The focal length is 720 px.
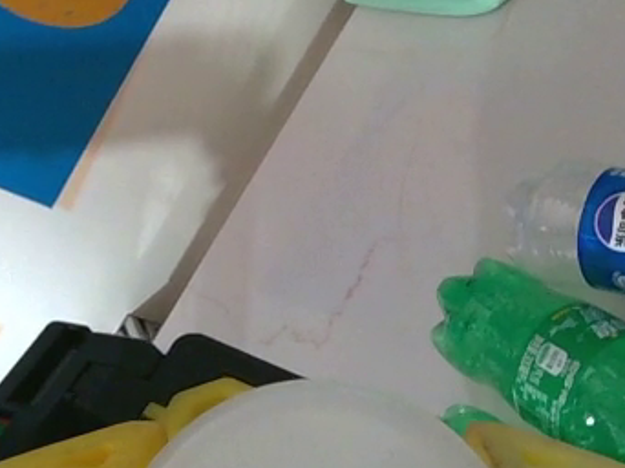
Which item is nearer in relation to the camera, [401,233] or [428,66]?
[401,233]

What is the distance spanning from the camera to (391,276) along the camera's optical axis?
0.48 m

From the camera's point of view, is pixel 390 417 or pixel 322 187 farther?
pixel 322 187

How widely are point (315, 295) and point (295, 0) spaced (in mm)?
302

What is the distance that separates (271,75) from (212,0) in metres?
0.09

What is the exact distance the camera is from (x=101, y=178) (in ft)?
2.18

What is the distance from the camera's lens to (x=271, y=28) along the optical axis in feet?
2.21

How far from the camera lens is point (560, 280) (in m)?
0.34

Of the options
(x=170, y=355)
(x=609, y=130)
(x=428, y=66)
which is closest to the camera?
(x=170, y=355)

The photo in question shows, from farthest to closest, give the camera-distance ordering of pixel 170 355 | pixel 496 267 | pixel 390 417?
pixel 496 267 > pixel 170 355 > pixel 390 417

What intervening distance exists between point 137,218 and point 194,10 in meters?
0.21

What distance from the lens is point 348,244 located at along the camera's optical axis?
1.719 ft

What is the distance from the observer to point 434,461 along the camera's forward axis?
7.4 centimetres

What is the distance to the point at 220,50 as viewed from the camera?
0.66m

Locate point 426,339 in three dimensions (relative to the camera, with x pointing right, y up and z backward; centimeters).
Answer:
(6.9, -6.3, -43.8)

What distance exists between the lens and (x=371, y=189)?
0.53 m

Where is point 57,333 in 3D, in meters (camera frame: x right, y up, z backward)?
(-0.059, -0.023, -0.167)

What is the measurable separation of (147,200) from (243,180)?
97 millimetres

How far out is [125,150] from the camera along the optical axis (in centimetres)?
66.3

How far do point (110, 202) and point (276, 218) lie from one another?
0.583 ft

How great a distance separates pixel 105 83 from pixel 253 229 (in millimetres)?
184

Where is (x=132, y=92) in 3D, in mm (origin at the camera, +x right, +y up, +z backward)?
(-163, 128, -642)

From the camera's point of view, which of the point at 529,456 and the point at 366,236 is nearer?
the point at 529,456
